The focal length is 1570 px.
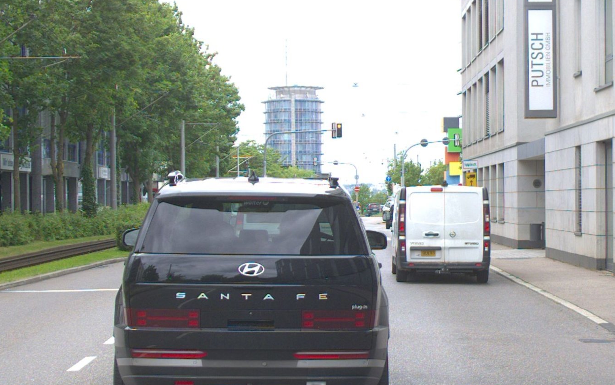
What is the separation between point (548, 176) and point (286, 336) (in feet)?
131

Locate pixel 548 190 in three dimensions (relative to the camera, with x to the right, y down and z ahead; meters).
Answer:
(7.55, -0.05, 48.75)

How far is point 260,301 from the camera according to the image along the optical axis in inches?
376

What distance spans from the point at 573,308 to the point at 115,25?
44351mm

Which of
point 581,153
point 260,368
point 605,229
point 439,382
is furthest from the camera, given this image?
point 581,153

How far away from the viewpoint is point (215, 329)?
9.55 metres

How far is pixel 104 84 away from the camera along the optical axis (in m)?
65.1

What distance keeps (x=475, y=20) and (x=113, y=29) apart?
54.0 ft

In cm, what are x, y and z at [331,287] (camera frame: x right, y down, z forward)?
(14, 58, 966)

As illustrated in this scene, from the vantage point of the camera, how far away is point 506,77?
2269 inches

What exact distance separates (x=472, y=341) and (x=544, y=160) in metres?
31.1

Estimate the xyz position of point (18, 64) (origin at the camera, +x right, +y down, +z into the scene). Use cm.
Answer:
(-919, -403, 5009)

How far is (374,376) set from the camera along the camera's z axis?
973cm

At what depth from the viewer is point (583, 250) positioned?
124ft

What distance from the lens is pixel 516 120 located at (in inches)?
2161

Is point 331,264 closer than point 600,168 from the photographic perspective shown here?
Yes

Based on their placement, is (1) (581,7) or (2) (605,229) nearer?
(2) (605,229)

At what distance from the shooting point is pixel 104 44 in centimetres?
6546

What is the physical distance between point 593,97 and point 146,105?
43.8 m

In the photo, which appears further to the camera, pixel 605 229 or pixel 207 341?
pixel 605 229

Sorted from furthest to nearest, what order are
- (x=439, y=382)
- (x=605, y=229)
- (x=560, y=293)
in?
(x=605, y=229)
(x=560, y=293)
(x=439, y=382)

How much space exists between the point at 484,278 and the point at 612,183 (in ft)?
11.7

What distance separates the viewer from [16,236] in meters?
52.1
